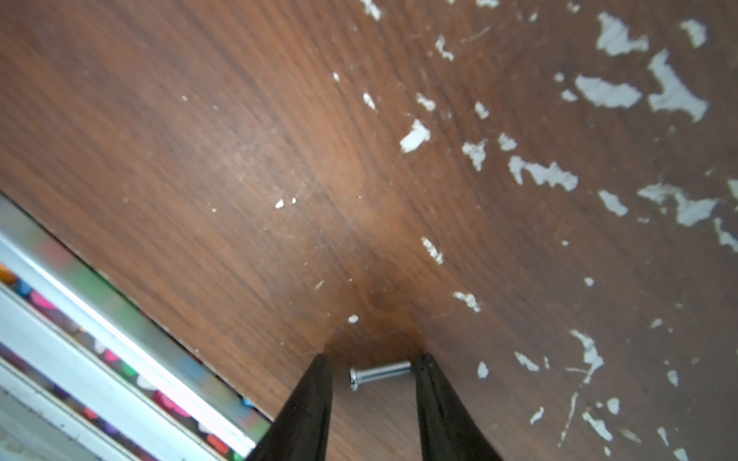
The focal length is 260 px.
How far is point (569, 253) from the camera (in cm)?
8.3
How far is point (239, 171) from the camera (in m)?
0.080
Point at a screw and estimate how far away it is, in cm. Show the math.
Pixel: (398, 368)
Edge pixels: (350, 379), (410, 372)
Apparent size = sqrt((410 - 350)^2 + (379 - 372)^2) = 60 px
True size ≈ 2.3 cm
Depth = focal length * true size / apparent size = 260 * 2.3 / 60 = 10.0 cm
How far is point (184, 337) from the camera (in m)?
0.096
